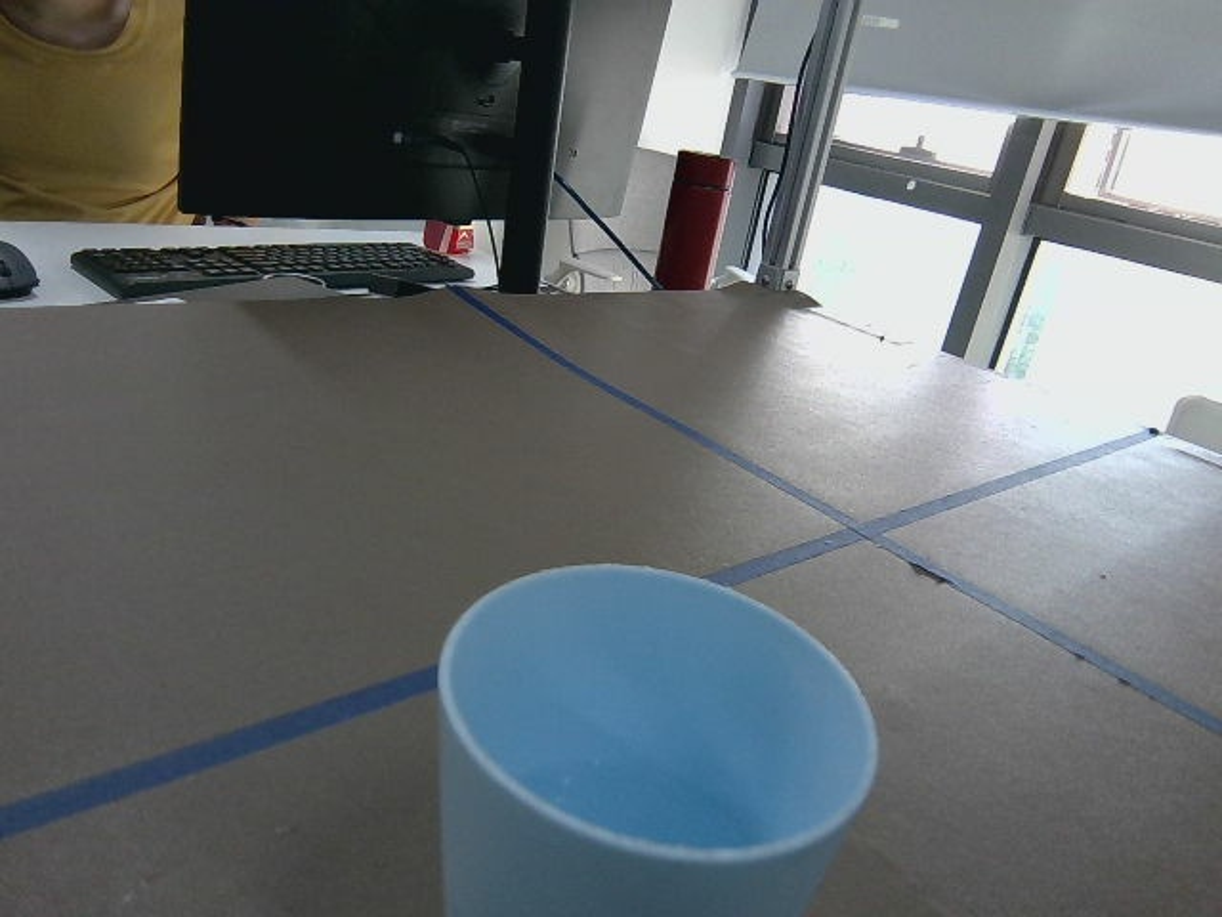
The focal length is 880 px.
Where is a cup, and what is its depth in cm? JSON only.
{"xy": [659, 749], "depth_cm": 19.8}
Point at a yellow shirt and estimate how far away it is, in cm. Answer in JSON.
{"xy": [90, 115], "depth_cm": 107.1}
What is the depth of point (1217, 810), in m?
0.282
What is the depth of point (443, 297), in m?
0.693
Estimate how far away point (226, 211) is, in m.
0.675
